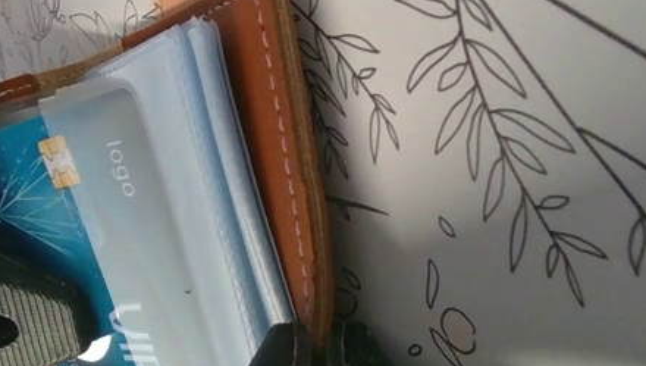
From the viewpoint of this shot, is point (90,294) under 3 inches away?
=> no
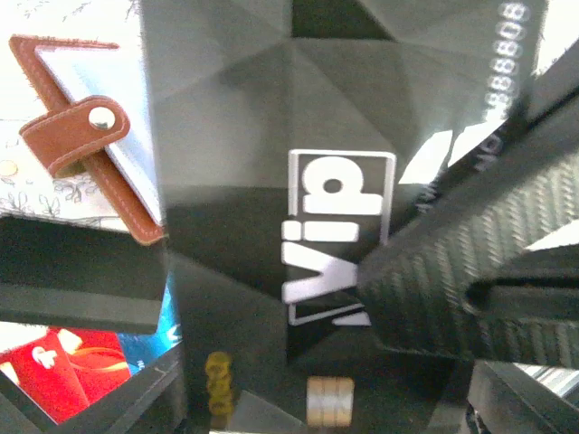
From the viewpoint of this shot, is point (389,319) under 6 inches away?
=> yes
